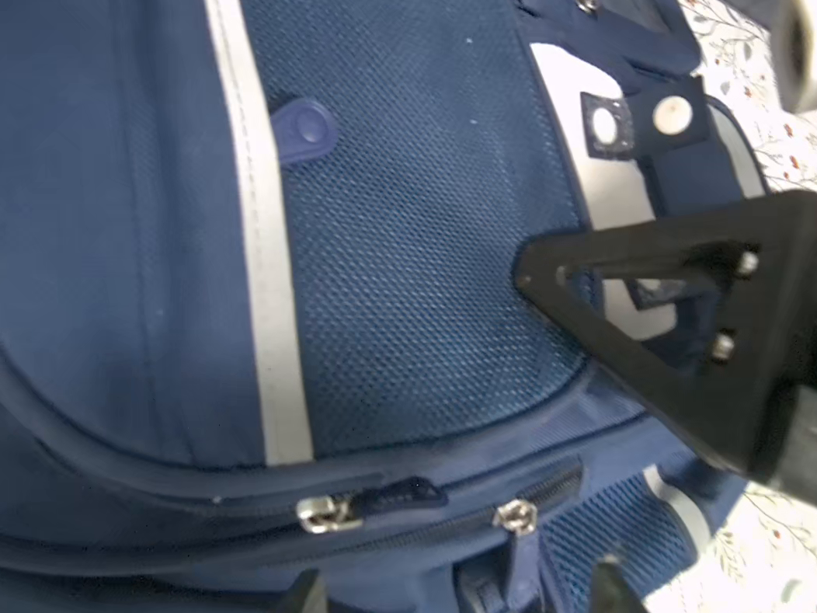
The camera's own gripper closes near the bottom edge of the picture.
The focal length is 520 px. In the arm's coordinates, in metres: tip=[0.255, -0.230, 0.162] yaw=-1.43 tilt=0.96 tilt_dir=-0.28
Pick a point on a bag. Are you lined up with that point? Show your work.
Bag: at (109, 369)
Going straight down, the gripper lands at: (348, 575)
Error right in the picture ≈ -0.059 m
Error up in the picture ≈ 0.037 m
Picture right, in the arm's axes = (cos(yaw), sin(yaw)) = (cos(-1.43), sin(-1.43)) = (0.140, -0.990)
Picture up, in the arm's axes = (-sin(yaw), cos(yaw)) = (0.990, 0.140)
Move = error right × picture right + error up × picture up = -0.059 × (0.140, -0.990) + 0.037 × (0.990, 0.140) = (0.028, 0.064) m
Target = tip + move = (0.255, -0.230) + (0.028, 0.064) = (0.283, -0.166) m
Length of the move = √(0.028² + 0.064²) = 0.070 m
Lined up (within 0.02 m)? 0.070 ≥ 0.02, so no
